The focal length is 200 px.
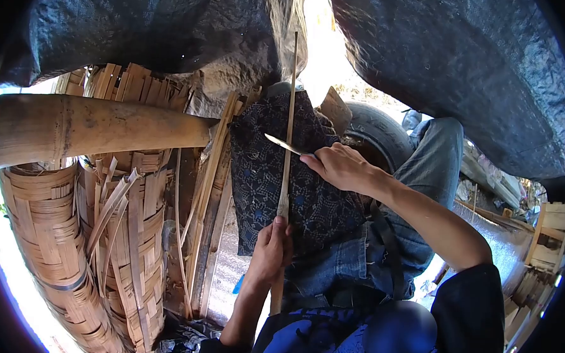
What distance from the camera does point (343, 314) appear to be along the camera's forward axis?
0.229m

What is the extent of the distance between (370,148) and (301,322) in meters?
0.674

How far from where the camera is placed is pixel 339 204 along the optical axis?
35.1 cm

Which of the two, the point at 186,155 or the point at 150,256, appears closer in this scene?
the point at 150,256

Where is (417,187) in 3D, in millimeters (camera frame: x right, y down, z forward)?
(288, 28, 343)

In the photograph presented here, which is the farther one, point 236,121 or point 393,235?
point 236,121

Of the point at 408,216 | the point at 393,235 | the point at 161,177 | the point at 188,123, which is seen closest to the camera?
the point at 408,216

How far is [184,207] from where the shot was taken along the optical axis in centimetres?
58.0

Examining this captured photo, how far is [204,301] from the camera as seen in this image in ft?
1.905

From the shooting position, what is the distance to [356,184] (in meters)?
0.303

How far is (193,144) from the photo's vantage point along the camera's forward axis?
1.345 feet

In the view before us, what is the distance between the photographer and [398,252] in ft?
0.989

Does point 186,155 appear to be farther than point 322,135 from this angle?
Yes

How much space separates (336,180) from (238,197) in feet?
0.671

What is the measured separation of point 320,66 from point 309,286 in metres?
0.987

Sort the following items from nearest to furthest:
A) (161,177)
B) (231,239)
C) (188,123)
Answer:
(188,123) → (161,177) → (231,239)

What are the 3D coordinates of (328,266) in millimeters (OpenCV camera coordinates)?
(76, 151, 293)

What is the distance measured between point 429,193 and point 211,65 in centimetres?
70.9

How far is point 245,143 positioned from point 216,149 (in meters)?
0.143

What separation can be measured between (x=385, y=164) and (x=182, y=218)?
29.81 inches

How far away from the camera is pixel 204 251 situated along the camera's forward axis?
0.547m

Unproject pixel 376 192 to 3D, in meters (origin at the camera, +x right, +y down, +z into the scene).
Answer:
(0.147, 0.027, 0.281)

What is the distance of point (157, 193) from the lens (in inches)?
17.39
